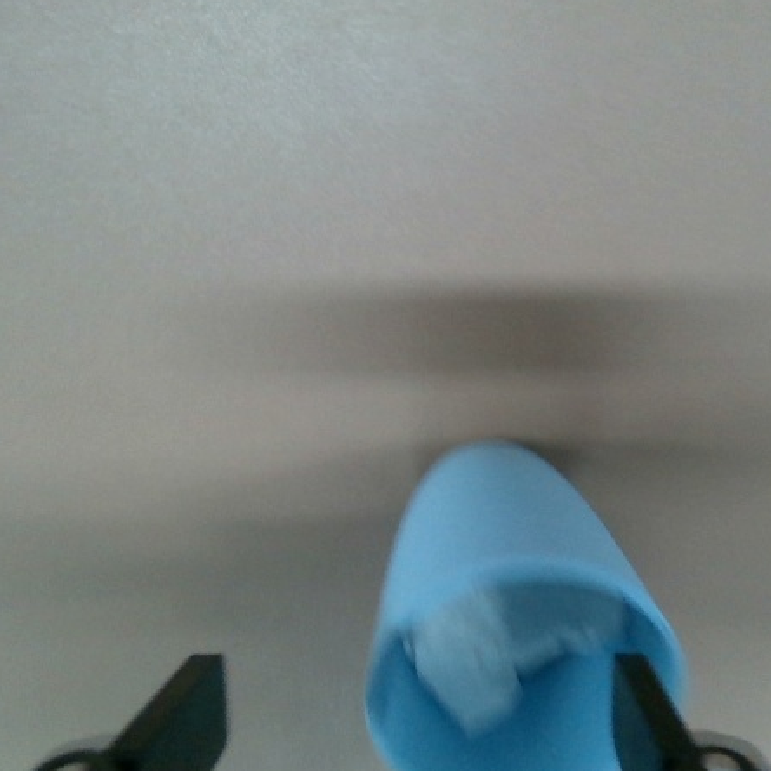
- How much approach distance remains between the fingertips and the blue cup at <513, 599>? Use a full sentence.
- The approach-axis offset between the TCP and the blue cup at <513, 599> is 29 mm.
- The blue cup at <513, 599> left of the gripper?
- No.
